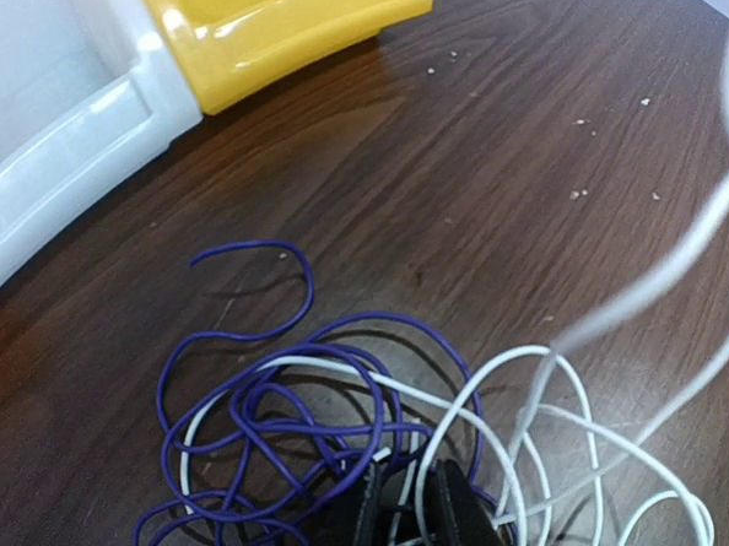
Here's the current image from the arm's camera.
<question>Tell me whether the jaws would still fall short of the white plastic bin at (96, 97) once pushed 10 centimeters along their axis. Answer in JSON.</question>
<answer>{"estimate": false}</answer>
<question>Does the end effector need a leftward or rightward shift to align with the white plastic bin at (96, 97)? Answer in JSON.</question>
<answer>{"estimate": "left"}</answer>
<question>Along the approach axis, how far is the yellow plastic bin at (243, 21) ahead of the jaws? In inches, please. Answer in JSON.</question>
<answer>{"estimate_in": 3.3}</answer>
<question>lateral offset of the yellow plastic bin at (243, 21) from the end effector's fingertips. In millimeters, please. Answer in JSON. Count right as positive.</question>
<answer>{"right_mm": -59}</answer>
